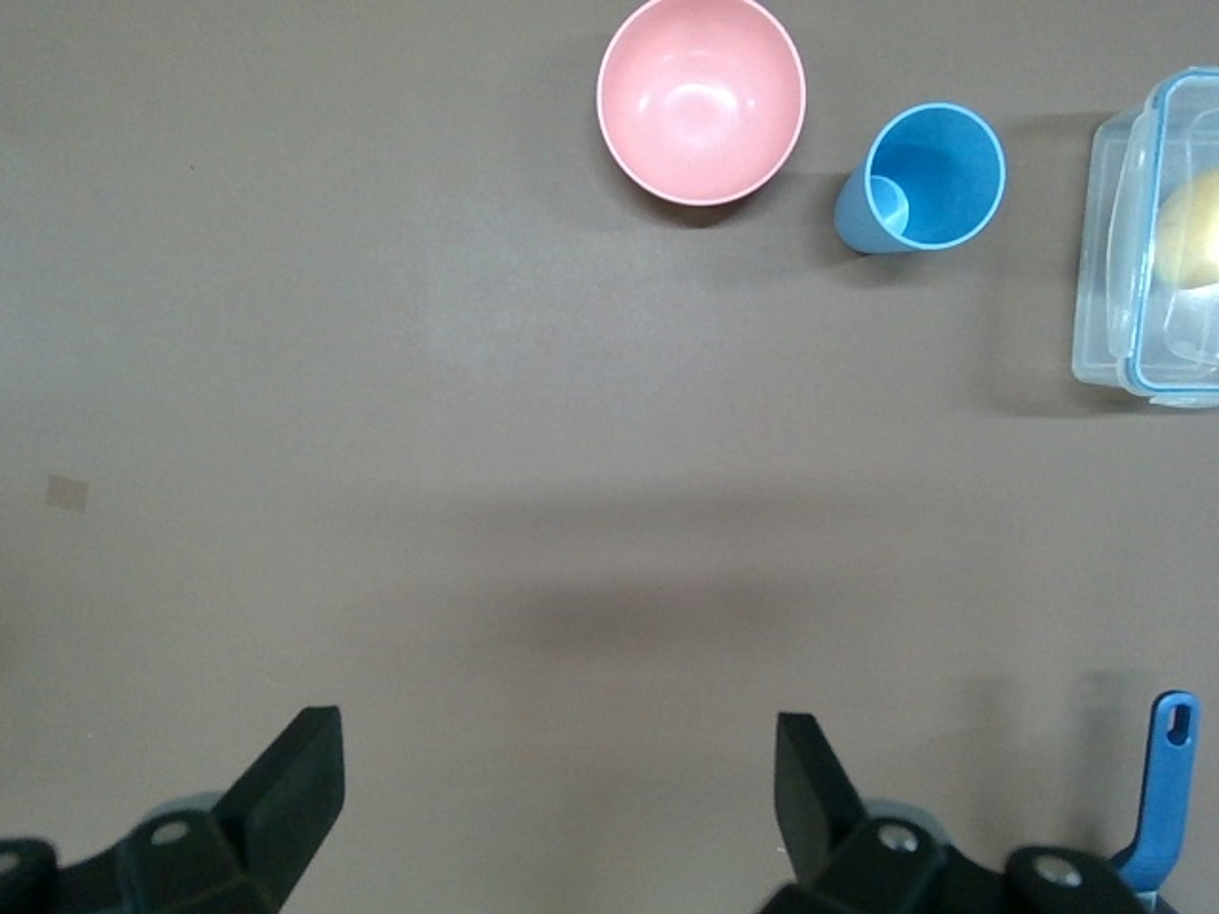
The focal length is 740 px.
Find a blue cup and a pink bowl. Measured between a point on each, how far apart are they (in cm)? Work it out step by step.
Blue cup: at (924, 191), depth ≈ 50.9 cm
Pink bowl: at (699, 84), depth ≈ 51.1 cm
Offset across the image ≈ 17.3 cm
Depth offset = 51.1 - 50.9 = 0.2 cm
Total distance = √(offset across the image² + depth offset²) = √(17.3² + 0.2²) = 17.3 cm
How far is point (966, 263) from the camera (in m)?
0.543
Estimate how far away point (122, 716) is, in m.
0.575
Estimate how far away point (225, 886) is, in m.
0.091
